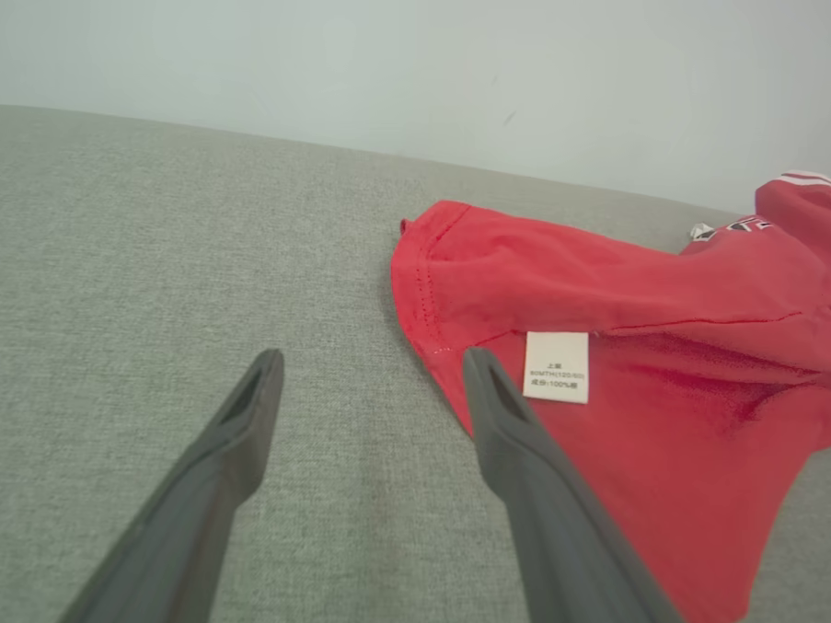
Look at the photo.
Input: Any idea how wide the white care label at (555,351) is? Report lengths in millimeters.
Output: 26 mm
